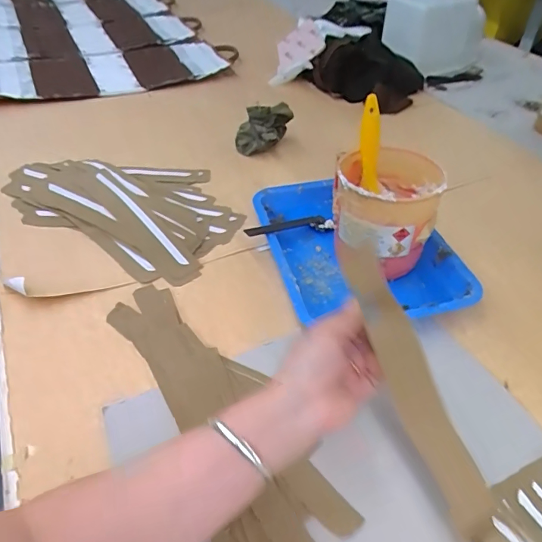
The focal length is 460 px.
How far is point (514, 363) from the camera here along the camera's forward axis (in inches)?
18.80

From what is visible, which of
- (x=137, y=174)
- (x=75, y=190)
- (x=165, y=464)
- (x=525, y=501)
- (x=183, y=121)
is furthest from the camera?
(x=183, y=121)

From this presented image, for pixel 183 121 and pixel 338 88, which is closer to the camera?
pixel 338 88

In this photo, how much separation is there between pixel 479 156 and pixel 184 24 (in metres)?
0.889

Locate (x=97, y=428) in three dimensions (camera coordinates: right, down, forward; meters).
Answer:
(-0.159, 0.145, 0.420)

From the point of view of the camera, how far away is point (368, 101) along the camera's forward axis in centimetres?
51.7

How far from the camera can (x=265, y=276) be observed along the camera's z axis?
58.8 cm

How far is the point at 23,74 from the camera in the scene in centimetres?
97.2

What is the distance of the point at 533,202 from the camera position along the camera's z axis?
2.264 feet

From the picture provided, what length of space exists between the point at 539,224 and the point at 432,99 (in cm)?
42.4

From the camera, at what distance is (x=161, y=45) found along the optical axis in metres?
1.112

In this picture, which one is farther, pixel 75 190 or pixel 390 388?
pixel 75 190

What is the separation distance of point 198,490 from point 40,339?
28.6 centimetres

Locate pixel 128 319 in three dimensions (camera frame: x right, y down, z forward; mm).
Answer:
(-162, 55, 518)

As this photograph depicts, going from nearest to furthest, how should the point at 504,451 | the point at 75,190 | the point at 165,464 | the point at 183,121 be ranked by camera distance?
the point at 165,464
the point at 504,451
the point at 75,190
the point at 183,121

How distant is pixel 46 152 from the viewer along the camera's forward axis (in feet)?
3.405

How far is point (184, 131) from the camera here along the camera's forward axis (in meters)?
1.058

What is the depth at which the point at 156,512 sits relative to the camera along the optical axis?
0.967ft

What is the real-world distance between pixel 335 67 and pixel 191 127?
35.3cm

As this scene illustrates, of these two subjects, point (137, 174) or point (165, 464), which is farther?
point (137, 174)

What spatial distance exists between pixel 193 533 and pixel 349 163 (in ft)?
1.411

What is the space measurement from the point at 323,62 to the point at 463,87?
311 millimetres

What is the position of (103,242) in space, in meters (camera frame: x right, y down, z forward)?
(-0.226, -0.038, 0.616)
